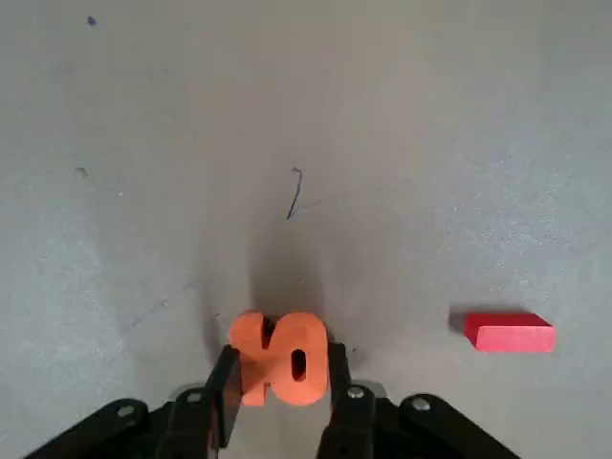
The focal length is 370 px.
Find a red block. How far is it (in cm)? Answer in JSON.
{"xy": [521, 332], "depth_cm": 14.8}
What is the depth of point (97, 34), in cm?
13.7
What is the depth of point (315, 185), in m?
0.148
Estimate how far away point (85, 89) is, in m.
0.141
